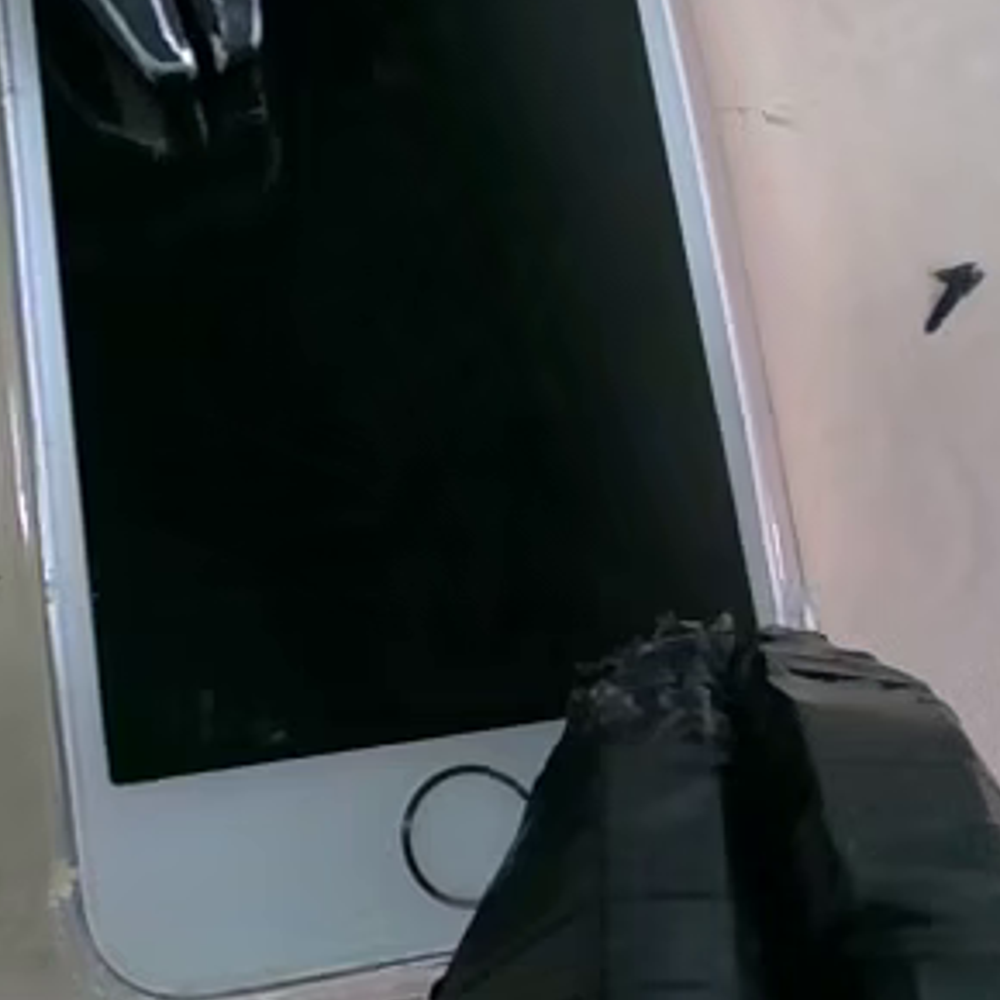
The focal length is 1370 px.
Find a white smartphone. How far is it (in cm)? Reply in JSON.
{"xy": [387, 432], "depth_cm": 10.1}
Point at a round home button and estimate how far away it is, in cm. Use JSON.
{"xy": [456, 822], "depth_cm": 9.5}
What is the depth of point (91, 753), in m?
0.096
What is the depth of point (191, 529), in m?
0.099
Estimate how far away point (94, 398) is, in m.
0.101
